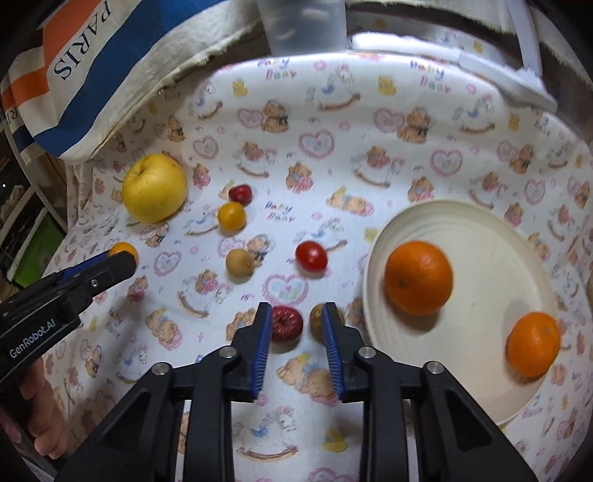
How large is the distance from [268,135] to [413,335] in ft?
0.72

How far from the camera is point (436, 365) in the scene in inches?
2.55

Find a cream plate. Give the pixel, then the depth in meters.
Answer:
[481,230], 0.170 meters

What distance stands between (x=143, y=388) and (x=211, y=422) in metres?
0.03

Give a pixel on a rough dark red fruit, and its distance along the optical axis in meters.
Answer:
(286, 323), 0.139 meters

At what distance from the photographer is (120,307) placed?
181mm

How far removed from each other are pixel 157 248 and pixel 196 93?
176mm

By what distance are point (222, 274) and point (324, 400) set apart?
5.22 inches

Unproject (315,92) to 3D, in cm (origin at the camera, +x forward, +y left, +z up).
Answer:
(16.2, -1.6, 13.6)

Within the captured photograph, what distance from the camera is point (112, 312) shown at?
6.99 inches

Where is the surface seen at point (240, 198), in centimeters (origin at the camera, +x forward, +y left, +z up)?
(23.2, 6.0, 5.5)

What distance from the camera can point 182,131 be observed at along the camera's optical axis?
22.1cm

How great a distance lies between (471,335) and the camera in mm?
124

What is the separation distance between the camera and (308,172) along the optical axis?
0.23 m

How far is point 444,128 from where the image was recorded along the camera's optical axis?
15.1 centimetres

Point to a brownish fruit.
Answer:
(317, 322)

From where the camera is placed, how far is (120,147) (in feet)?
0.83

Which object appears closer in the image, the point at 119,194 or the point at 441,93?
the point at 441,93

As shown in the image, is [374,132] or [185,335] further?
[374,132]

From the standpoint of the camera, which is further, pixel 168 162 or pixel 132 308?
pixel 168 162
